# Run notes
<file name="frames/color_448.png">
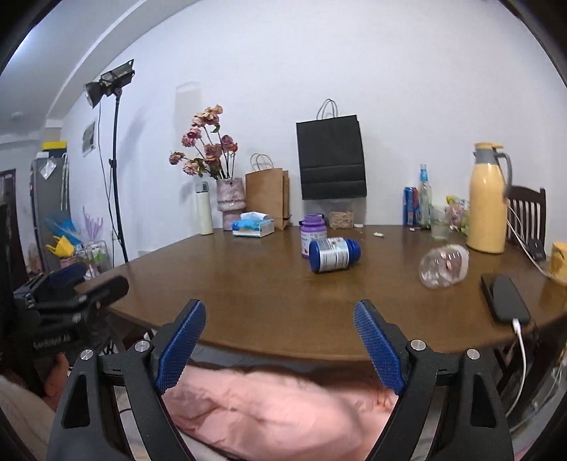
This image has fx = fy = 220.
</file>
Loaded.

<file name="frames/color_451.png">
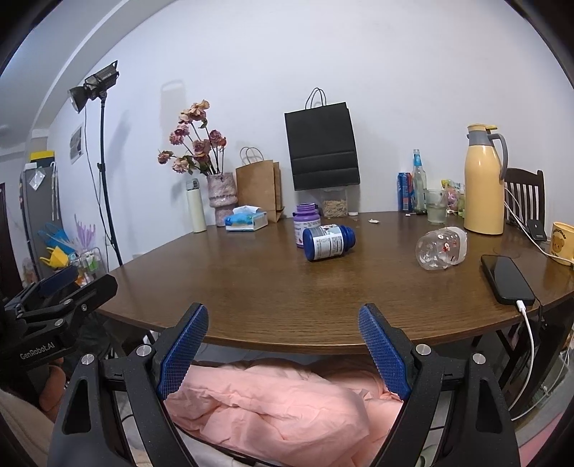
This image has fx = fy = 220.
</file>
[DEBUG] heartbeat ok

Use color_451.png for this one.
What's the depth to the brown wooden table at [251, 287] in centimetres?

35.3 cm.

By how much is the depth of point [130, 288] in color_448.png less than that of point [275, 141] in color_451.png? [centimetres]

51.4 cm.

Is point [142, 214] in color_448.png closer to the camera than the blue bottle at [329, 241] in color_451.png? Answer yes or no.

No.

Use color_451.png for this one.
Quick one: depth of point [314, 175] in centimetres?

79.9 cm.

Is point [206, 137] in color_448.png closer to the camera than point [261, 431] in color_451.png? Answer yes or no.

No.

